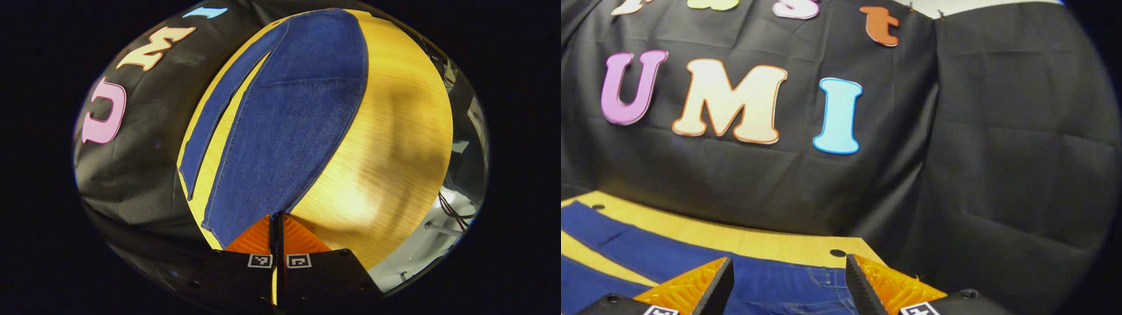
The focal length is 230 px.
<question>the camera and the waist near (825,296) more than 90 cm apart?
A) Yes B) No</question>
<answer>B)</answer>
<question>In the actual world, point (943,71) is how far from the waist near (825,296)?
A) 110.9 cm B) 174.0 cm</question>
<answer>A)</answer>
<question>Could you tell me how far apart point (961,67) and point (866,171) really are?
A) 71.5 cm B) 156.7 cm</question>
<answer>A)</answer>
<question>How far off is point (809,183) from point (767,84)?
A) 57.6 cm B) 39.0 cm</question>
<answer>B)</answer>
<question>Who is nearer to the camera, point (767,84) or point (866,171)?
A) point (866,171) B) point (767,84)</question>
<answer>B)</answer>
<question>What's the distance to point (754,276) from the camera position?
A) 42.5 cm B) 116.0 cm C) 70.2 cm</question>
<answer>A)</answer>
